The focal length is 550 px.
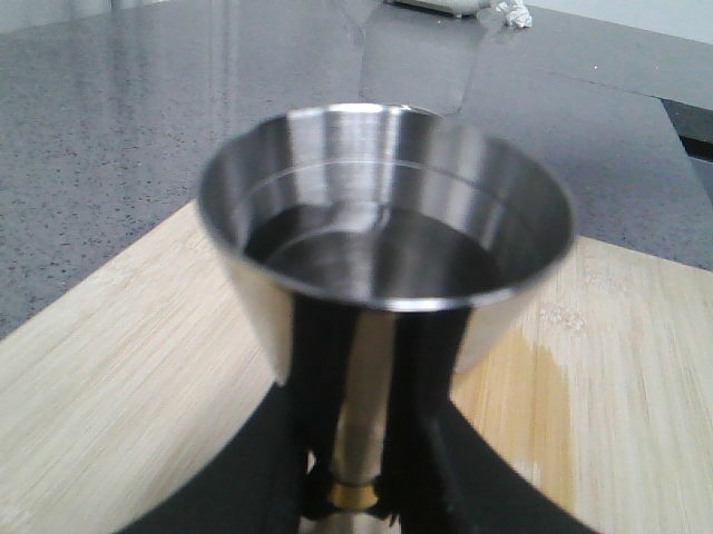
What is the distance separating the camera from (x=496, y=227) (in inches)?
3.77

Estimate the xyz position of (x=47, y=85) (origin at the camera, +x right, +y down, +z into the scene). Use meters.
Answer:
(-0.231, -0.119, 0.413)

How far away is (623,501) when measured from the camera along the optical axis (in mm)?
170

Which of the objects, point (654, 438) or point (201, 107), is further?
point (201, 107)

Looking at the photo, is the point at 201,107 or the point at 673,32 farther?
the point at 673,32

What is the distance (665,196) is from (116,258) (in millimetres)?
397

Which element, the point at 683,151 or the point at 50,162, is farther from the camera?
the point at 683,151

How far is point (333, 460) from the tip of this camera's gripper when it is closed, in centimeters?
3.7

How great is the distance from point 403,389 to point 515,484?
1.9 cm

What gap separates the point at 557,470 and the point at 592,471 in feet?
0.04

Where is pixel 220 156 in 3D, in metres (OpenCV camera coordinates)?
(-0.021, -0.013, 0.083)

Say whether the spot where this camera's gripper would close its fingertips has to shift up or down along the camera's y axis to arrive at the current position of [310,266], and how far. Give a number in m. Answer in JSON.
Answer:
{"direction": "up", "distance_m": 0.029}

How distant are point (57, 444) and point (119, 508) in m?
0.03

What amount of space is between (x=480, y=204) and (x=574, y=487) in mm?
119

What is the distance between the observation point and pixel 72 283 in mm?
239

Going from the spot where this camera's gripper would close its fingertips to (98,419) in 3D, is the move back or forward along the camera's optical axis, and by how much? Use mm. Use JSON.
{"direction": "forward", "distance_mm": 50}

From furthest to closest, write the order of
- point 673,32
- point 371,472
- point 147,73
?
point 673,32
point 147,73
point 371,472

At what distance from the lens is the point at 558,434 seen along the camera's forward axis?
0.19 m

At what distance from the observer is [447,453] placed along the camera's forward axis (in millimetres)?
77

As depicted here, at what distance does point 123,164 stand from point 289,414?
29.0 cm

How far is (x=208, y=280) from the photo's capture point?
22.9 cm

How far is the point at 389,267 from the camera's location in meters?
0.11

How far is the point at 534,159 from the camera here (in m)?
0.09

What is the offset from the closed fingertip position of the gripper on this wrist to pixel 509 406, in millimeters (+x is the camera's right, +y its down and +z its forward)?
(54, 24, 79)

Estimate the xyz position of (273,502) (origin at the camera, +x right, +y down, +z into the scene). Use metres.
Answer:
(-0.010, 0.030, 0.065)

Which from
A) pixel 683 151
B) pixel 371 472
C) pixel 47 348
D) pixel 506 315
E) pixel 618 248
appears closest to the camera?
pixel 506 315

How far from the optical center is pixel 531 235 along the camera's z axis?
87 mm
